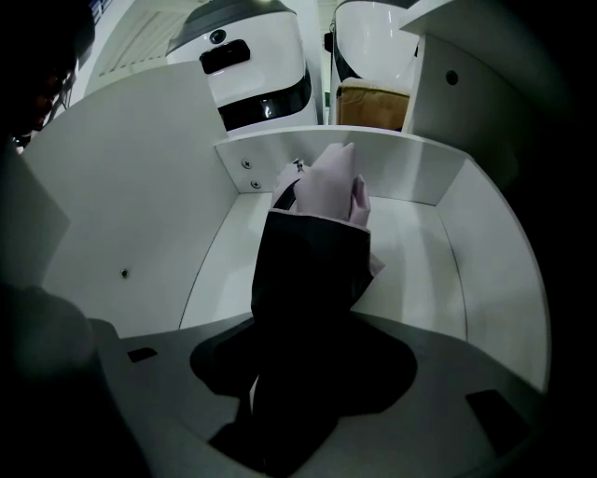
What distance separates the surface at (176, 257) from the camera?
11.6 cm
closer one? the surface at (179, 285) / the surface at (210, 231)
The surface at (179, 285)
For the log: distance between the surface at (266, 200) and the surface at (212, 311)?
15.1 cm
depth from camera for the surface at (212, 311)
12.2 cm
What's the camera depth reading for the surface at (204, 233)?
15.1 cm
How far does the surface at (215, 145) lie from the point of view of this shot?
13.6 cm
